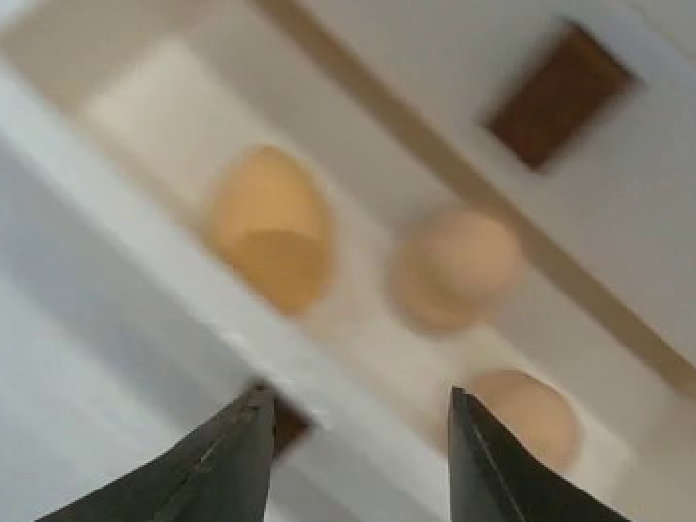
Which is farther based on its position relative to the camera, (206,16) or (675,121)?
(206,16)

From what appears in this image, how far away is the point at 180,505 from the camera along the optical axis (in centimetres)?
8.8

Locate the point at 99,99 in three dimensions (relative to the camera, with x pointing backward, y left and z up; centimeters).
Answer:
(-27.6, 8.5, 5.5)

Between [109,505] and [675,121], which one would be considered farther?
[675,121]

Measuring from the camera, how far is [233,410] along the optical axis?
0.433ft

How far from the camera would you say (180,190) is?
11.06 inches

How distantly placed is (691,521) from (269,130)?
19.7cm

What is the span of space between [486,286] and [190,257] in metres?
0.094

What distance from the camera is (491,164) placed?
0.715ft

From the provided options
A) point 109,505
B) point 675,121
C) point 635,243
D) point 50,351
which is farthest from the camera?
point 50,351

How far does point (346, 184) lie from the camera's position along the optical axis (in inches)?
11.37

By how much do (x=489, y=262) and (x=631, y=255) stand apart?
0.046 meters

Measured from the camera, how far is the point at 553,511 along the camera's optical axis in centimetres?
8.5

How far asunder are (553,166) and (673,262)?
4.0cm

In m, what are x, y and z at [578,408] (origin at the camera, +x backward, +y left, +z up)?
(-0.282, -0.087, -0.055)

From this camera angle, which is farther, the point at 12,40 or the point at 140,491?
the point at 12,40

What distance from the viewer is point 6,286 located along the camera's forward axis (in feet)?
1.069

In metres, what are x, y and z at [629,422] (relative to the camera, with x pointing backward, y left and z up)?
(-0.282, -0.107, -0.061)

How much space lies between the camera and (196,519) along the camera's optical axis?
0.291ft

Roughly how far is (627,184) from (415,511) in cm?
9.9

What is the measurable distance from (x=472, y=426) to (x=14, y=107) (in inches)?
5.59

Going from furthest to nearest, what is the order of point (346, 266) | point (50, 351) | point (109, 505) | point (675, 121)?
point (50, 351), point (346, 266), point (675, 121), point (109, 505)

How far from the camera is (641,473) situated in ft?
0.909
